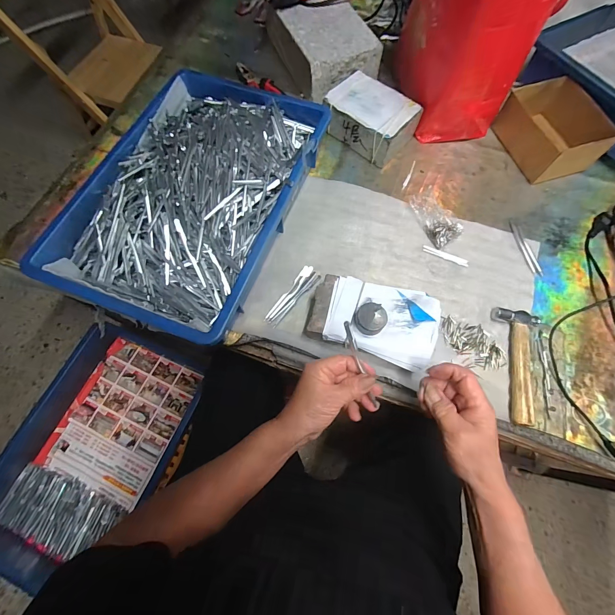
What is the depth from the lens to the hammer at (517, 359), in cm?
42.0
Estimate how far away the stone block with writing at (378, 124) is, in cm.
54.5
